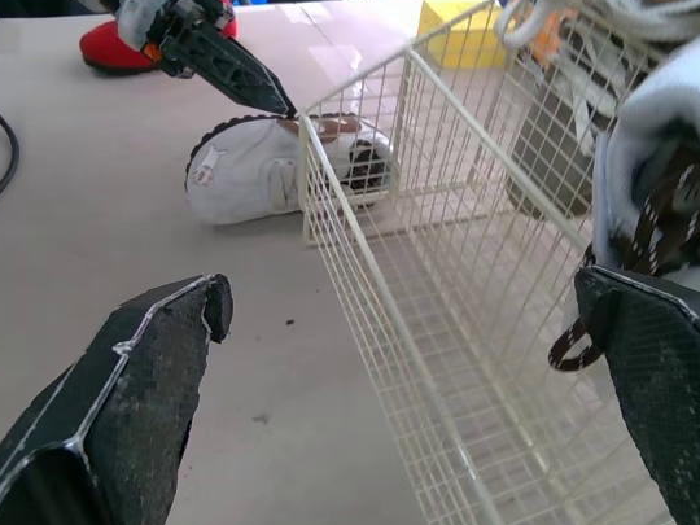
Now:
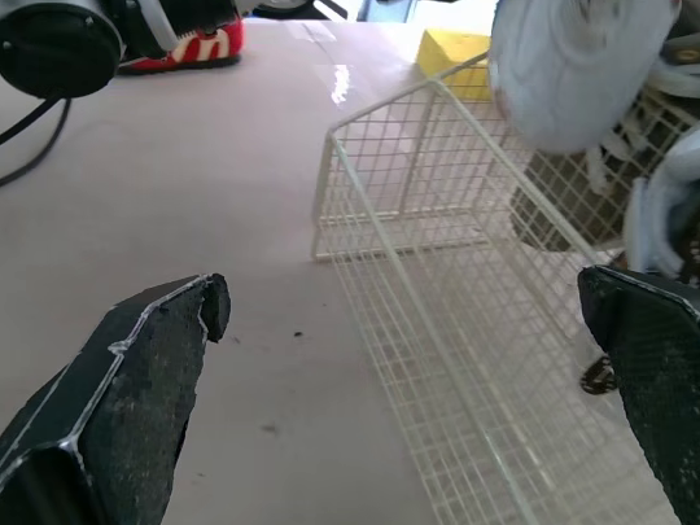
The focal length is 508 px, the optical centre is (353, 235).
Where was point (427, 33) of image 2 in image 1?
[425, 3]
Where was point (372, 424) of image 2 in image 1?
[358, 409]
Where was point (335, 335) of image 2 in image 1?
[323, 321]
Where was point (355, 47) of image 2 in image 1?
[354, 25]
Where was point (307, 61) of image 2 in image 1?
[304, 44]
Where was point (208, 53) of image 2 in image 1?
hidden
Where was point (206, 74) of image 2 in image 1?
hidden
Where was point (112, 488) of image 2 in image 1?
on the gripper
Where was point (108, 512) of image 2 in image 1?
on the gripper
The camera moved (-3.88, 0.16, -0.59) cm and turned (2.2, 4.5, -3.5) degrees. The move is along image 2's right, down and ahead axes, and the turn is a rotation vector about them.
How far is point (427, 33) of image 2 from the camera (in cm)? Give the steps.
Same point in image 1: (425, 3)
Lens distortion: small
Without the rotation = (425, 3) rotated by (-2.2, -4.5, 3.5) degrees = (397, 32)
Shift in x = 397 - 427 = -30 px
Pixels from centre = 397 - 353 = 44 px
Depth = (focal length * move right - pixels from centre * move ahead) / shift = (508 * (-3.88) - 44 * (-0.59)) / (-30) = (-1971.04 - (-25.96)) / (-30) = -1945.08 / (-30) = 64.8 cm
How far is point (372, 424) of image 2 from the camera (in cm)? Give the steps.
Same point in image 1: (358, 409)
Lens distortion: small
Without the rotation = (358, 409) rotated by (-2.2, -4.5, 3.5) degrees = (306, 430)
Shift in x = 306 - 372 = -66 px
Pixels from centre = 306 - 353 = -47 px
Depth = (focal length * move right - pixels from centre * move ahead) / shift = (508 * (-3.88) - (-47) * (-0.59)) / (-66) = (-1971.04 - 27.73) / (-66) = -1998.77 / (-66) = 30.3 cm
